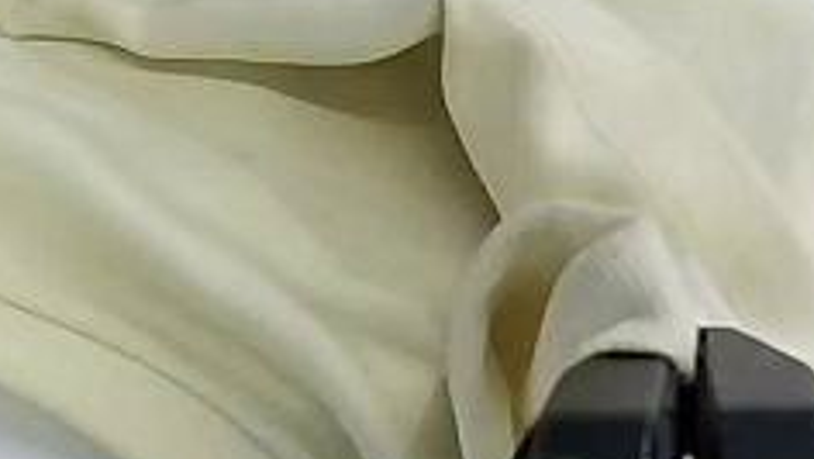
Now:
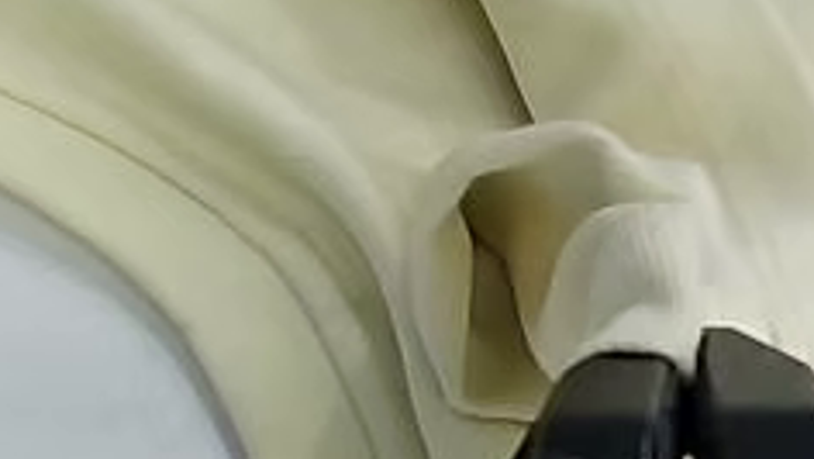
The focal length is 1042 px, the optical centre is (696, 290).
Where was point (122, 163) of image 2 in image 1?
[140, 374]
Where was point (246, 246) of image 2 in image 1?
[252, 446]
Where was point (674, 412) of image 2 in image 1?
on the gripper
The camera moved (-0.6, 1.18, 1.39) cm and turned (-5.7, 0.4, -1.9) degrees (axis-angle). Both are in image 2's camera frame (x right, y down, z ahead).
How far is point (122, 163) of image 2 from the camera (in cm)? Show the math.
Same point in image 1: (140, 374)
Lens distortion: small
Without the rotation = (140, 374) rotated by (5.7, -0.4, 1.9) degrees = (131, 252)
Disparity in y = 252 − 163 = 89 px
Pixels from centre = 252 − 290 = -38 px
Depth = (focal length × move down − pixels from centre × move ahead) ÷ disparity = (1042 × 1.18 − (-38) × 1.39) ÷ 89 = (1229.56 − (-52.82)) ÷ 89 = 1282.38 ÷ 89 = 14.4 cm
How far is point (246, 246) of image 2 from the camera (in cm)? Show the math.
Same point in image 1: (252, 446)
Lens distortion: small
Without the rotation = (252, 446) rotated by (5.7, -0.4, 1.9) degrees = (244, 327)
Disparity in y = 327 − 246 = 81 px
Pixels from centre = 327 − 290 = 37 px
Depth = (focal length × move down − pixels from centre × move ahead) ÷ disparity = (1042 × 1.18 − 37 × 1.39) ÷ 81 = (1229.56 − 51.43) ÷ 81 = 1178.13 ÷ 81 = 14.5 cm
